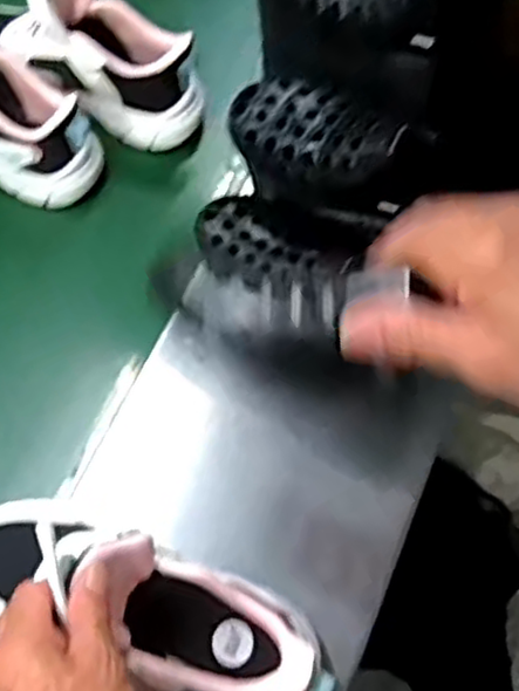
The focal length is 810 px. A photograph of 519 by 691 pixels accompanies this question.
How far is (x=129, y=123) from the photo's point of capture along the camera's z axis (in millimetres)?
735

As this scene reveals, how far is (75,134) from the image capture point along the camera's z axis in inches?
26.14

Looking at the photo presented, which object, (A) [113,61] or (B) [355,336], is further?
(A) [113,61]

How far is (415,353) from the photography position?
35.3 cm

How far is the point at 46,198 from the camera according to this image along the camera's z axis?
71.0cm

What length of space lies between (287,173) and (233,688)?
12.66 inches

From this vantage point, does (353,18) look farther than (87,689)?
Yes

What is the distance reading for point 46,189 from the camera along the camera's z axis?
2.301 ft

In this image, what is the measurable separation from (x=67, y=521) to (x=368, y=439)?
234 mm

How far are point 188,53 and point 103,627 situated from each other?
467 mm

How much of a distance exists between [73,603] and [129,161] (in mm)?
446

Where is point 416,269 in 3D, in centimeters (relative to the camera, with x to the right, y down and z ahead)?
(6.8, -3.3, 36.2)

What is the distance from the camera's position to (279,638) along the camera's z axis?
500 mm

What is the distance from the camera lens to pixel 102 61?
678 mm

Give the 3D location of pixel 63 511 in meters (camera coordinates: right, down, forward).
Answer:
(-0.136, 0.115, 0.562)

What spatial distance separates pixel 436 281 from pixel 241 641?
31.3 cm

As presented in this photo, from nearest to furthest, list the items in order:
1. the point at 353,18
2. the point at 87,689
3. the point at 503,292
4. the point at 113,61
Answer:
the point at 503,292, the point at 87,689, the point at 353,18, the point at 113,61

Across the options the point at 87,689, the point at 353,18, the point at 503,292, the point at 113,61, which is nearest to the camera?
the point at 503,292

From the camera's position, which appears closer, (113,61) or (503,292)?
(503,292)

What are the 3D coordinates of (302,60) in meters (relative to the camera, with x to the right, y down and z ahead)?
(0.030, -0.200, 0.566)

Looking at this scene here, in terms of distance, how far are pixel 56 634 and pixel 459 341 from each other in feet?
0.836

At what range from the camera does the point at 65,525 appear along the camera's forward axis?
1.797 feet

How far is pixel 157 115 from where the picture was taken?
72.4 centimetres
